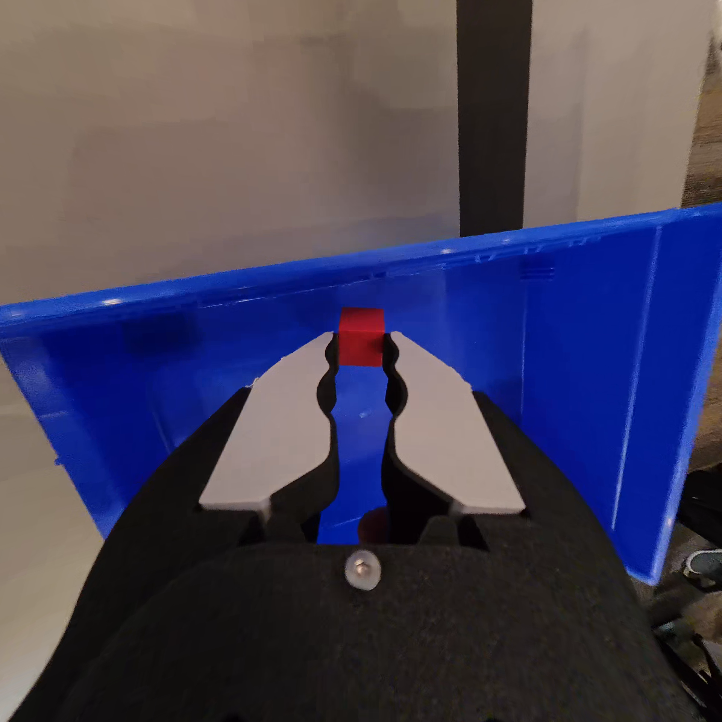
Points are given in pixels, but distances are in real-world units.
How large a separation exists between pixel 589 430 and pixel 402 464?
191 mm

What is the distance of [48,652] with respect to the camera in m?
0.217

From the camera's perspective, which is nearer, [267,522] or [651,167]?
[267,522]

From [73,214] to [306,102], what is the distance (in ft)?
0.435

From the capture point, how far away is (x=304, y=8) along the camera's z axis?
15.1cm

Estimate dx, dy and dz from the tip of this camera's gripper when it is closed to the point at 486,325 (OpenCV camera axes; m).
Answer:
(0.093, -0.016, 0.082)

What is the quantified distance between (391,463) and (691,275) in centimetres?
16.4

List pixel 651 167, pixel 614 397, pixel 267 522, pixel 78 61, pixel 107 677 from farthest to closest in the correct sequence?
pixel 651 167 > pixel 614 397 > pixel 78 61 > pixel 267 522 > pixel 107 677

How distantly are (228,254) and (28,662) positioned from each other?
0.322m

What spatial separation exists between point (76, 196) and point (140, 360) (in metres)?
0.087

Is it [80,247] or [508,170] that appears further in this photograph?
[508,170]

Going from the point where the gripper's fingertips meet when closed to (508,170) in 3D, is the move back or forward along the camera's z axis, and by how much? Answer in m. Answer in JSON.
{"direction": "forward", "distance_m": 0.055}

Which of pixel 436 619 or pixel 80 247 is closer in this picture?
pixel 436 619

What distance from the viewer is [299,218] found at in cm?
17.7

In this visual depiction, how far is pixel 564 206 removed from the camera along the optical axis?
0.702 ft

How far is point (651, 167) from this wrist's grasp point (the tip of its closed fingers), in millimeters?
260

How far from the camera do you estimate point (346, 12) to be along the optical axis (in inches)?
6.12

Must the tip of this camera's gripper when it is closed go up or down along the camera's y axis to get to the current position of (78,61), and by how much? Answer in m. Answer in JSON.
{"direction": "up", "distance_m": 0.126}

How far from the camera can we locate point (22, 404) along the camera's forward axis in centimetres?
17.1

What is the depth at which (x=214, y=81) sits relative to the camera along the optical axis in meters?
0.151

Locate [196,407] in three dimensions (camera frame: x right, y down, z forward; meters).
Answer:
(-0.104, 0.030, 0.192)

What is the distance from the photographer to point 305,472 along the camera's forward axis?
68 mm

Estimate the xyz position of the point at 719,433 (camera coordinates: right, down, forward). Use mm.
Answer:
(1844, 372, 1558)

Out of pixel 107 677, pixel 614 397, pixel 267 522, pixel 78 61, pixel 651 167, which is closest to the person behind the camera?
pixel 107 677

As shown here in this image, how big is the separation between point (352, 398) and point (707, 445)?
2.273 metres

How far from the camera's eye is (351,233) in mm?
187

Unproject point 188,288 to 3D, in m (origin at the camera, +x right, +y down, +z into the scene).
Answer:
(-0.047, -0.020, 0.082)
